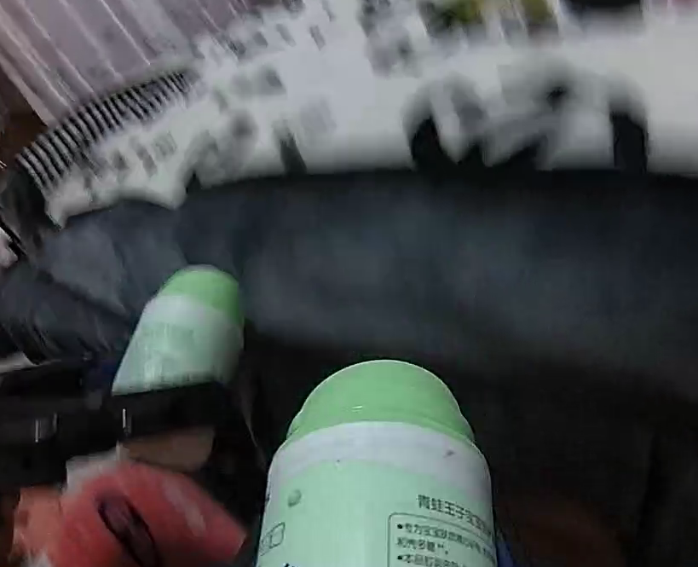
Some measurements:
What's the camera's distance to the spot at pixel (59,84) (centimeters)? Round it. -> Close to 157 cm.
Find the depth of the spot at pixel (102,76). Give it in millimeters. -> I'd say 1714 mm.
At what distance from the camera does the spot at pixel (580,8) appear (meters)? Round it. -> 0.27 m from the camera.
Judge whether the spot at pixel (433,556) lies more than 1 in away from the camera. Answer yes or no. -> yes
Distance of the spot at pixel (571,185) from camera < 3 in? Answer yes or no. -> no
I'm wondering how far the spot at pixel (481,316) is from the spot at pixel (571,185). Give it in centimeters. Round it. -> 6 cm or so.
